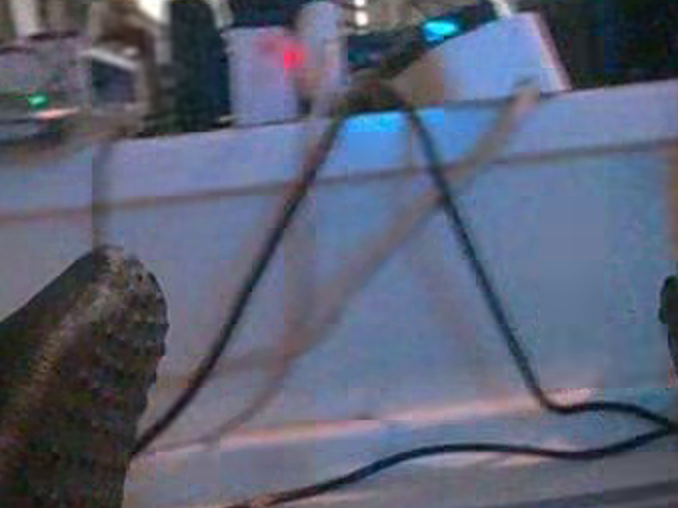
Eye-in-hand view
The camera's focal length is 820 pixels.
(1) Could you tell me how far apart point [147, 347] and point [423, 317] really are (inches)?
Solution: It comes to 17.0 in.
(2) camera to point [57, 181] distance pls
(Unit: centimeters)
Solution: 48.5 cm or so.
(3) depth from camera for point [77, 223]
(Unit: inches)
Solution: Looks like 19.5 in.
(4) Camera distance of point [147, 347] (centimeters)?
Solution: 9.8 cm, roughly.
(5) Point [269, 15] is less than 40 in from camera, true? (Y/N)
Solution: Y
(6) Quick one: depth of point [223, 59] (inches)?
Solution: Roughly 21.8 in from the viewpoint.
